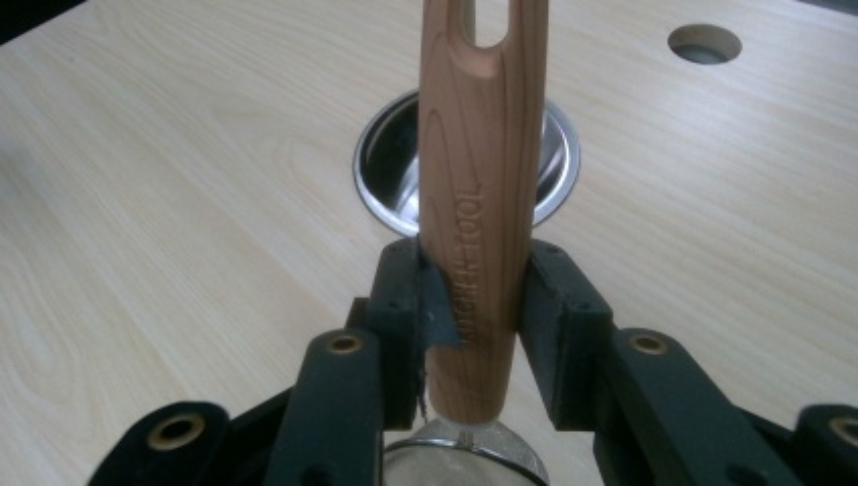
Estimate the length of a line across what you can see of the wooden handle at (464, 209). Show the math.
True span ≈ 2.2 cm
Endpoints: (422, 208), (532, 213)
Span in the image = √((532 − 422)² + (213 − 208)²) = 110 px
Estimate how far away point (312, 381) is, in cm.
6.1
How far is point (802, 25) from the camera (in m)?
0.315
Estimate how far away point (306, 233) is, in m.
0.273
